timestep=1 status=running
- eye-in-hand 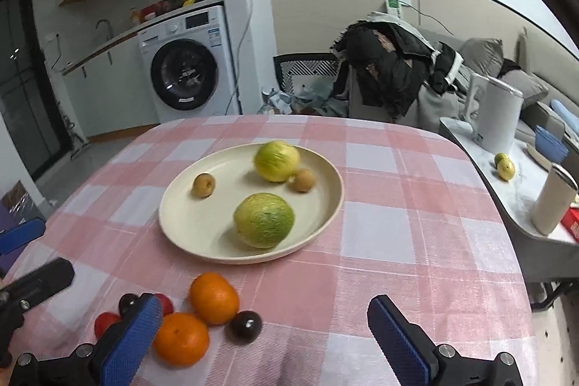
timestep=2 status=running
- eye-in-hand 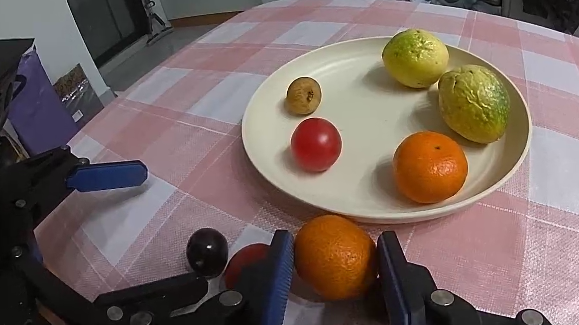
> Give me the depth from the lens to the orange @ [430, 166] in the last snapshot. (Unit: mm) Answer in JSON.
{"result_mm": 144}
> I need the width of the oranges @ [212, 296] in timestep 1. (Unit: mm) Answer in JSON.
{"result_mm": 38}
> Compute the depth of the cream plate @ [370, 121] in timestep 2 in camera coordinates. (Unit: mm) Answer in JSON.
{"result_mm": 217}
